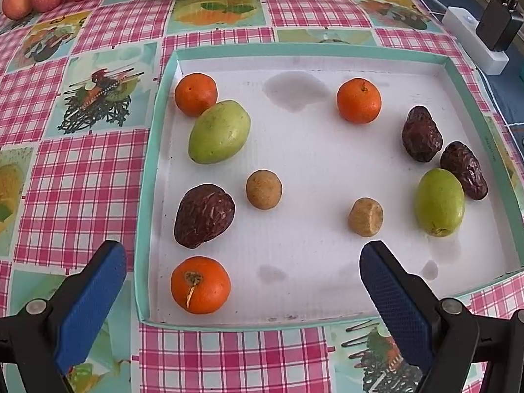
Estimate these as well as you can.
To bring the small tan round fruit at (262, 187) horizontally closer to the tangerine at (358, 100), is moving it leftward in the image the wrong way?
Yes.

If the photo is rotated 180 degrees, on which side of the tangerine at (358, 100) does the small tan round fruit at (262, 187) appear, left or right?
Right.

